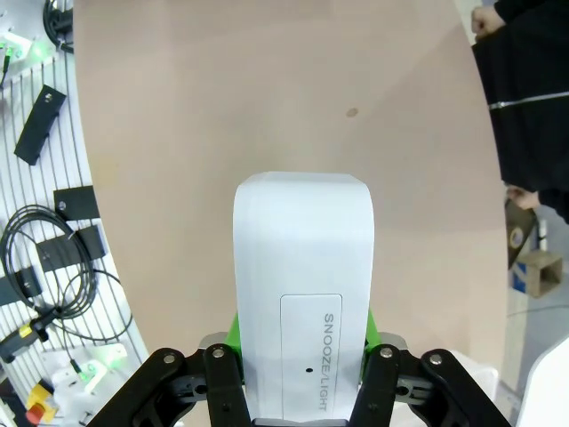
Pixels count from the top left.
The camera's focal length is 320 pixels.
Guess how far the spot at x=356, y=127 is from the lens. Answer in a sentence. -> The image puts the spot at x=356, y=127 at a depth of 16 in.
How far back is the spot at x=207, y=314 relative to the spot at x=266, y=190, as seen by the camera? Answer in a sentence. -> The difference in camera distance, the spot at x=207, y=314 minus the spot at x=266, y=190, is 13 in.
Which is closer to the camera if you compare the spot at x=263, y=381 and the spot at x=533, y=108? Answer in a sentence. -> The nearer to the camera, of the spot at x=263, y=381 and the spot at x=533, y=108, is the spot at x=263, y=381.
